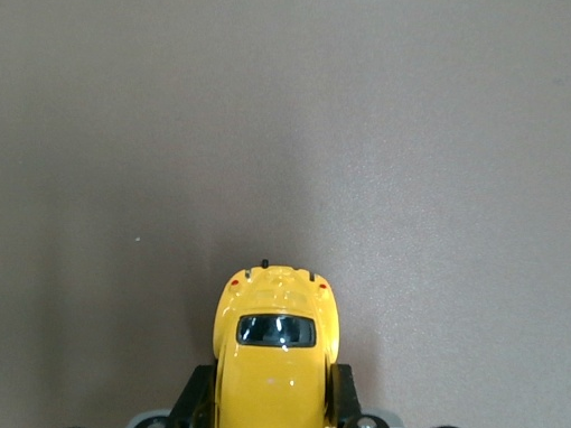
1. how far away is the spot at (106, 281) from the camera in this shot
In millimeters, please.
approx. 172mm
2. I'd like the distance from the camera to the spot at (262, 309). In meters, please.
approx. 0.135m
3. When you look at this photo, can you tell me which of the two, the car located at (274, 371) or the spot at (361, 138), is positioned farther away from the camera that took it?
the spot at (361, 138)
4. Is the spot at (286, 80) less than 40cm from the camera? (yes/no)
yes
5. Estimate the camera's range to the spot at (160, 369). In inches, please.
approx. 6.7in
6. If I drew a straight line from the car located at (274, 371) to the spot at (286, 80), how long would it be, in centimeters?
approx. 11.3cm
